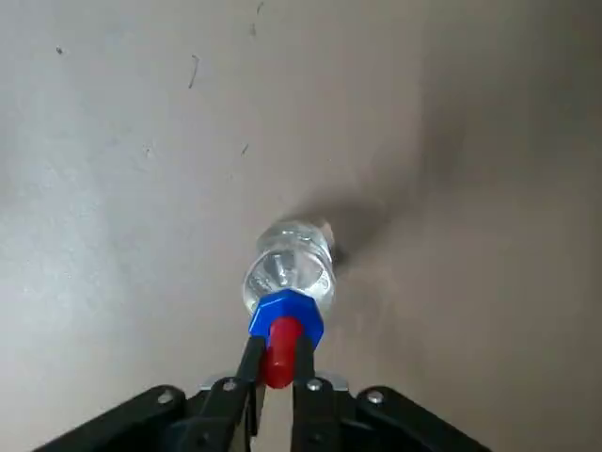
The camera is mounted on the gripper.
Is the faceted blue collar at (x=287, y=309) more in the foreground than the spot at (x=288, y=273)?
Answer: Yes.
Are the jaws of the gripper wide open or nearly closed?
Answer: Nearly closed
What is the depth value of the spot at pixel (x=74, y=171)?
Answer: 253mm.
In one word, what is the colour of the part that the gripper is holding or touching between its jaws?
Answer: Red
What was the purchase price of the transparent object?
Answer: The price of the transparent object cannot be determined from the photo.
